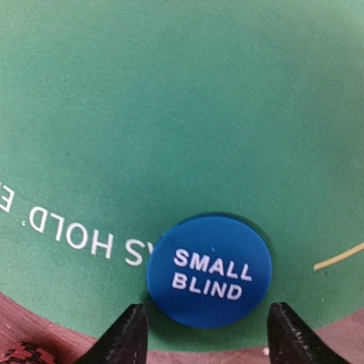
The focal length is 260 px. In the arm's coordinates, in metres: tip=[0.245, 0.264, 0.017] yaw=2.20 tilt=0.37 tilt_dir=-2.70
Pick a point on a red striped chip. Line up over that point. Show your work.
Red striped chip: pixel (27, 354)
Going straight down, the gripper lands at: (207, 316)
Gap right in the picture: about -0.091 m
Gap up in the picture: about -0.030 m
Picture right, in the arm's axes = (cos(yaw), sin(yaw)) = (cos(2.20), sin(2.20)) = (-0.589, 0.808)
Picture up, in the arm's axes = (-sin(yaw), cos(yaw)) = (-0.808, -0.589)
Move = gap right * picture right + gap up * picture up = -0.091 * (-0.589, 0.808) + (-0.030) * (-0.808, -0.589) = (0.078, -0.056) m
Target = tip + move = (0.245, 0.264) + (0.078, -0.056) = (0.323, 0.208) m
Distance to move = sqrt(0.078^2 + (-0.056)^2) = 0.096 m
Lined up already (within 0.02 m)? 0.096 >= 0.02, so no
